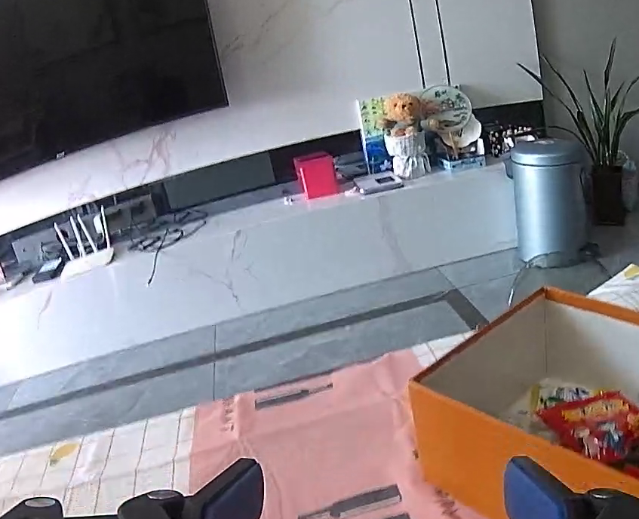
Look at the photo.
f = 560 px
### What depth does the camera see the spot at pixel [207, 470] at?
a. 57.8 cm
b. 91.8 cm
a

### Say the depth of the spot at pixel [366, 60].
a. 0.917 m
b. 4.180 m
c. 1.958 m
c

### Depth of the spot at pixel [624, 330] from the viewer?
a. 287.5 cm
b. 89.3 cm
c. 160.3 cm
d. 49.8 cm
d

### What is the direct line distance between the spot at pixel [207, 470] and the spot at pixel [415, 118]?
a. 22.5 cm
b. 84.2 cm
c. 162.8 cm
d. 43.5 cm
c

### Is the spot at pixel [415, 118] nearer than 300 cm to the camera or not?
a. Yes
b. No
a

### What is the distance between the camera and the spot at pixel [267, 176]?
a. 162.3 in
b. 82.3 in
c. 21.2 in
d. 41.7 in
b

